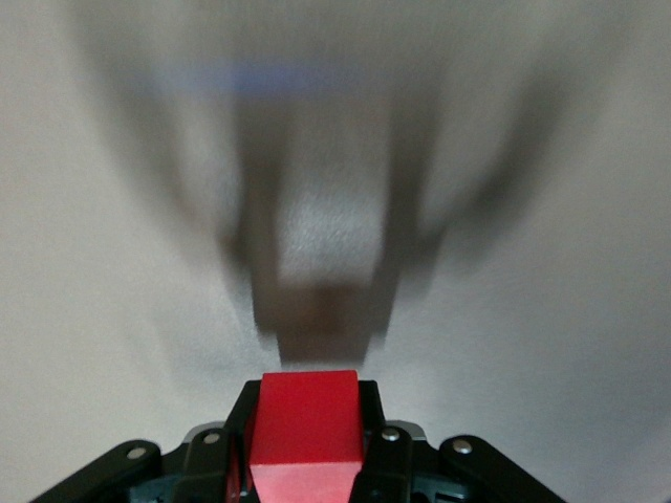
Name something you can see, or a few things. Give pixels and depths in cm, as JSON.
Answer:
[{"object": "red cube", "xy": [307, 424], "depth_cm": 12.9}]

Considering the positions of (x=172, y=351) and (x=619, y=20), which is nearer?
(x=619, y=20)

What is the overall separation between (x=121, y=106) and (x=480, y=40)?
3.91 inches

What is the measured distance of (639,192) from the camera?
12.8 cm

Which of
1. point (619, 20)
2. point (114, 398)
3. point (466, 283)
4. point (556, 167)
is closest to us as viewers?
point (619, 20)

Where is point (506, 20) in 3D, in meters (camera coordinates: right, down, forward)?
(0.042, -0.058, 0.100)

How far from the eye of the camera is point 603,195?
0.422 ft

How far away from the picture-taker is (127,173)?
0.415 feet

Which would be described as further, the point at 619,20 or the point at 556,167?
the point at 556,167

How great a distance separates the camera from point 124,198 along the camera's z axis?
0.132m

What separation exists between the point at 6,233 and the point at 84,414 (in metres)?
0.114

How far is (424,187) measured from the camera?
5.02 inches

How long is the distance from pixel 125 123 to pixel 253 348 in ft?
0.333

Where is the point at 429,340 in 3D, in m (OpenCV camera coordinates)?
(0.038, 0.037, 0.170)

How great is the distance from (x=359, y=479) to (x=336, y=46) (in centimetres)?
10.5

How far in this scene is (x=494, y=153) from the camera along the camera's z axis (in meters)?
0.121

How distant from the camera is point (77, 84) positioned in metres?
0.110

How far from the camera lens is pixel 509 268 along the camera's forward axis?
14.7 cm
